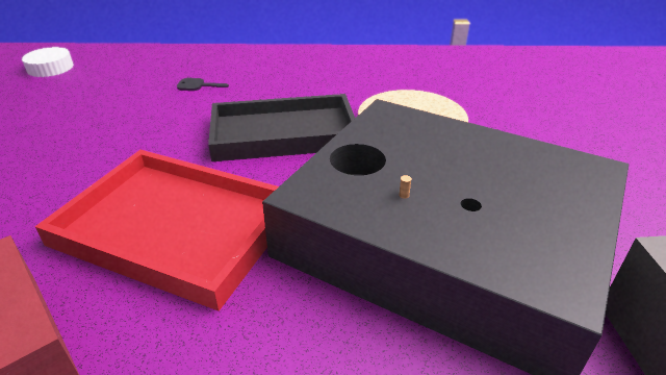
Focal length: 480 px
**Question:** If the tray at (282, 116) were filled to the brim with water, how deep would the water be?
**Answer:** Approx. 1.2 cm

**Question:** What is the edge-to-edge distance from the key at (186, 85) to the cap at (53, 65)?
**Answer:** Approx. 13.8 cm

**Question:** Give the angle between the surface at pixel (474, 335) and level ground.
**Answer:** Approx. 90°

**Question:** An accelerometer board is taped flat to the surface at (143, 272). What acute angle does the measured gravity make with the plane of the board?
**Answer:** Approx. 0°

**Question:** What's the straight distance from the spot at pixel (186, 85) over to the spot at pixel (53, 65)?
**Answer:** Approx. 15.6 cm

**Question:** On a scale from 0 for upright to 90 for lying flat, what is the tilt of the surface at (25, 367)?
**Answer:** Approx. 0°

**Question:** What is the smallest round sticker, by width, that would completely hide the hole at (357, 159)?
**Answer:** Approx. 3.7 cm

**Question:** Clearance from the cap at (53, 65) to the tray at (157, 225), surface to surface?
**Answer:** Approx. 23.4 cm

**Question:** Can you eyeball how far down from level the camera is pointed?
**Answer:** Approx. 37°

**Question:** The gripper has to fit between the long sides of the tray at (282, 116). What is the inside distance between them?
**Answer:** Approx. 6.3 cm

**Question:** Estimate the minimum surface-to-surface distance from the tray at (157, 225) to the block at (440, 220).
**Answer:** Approx. 0.5 cm

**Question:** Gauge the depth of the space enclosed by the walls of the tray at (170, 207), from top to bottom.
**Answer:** Approx. 1.2 cm

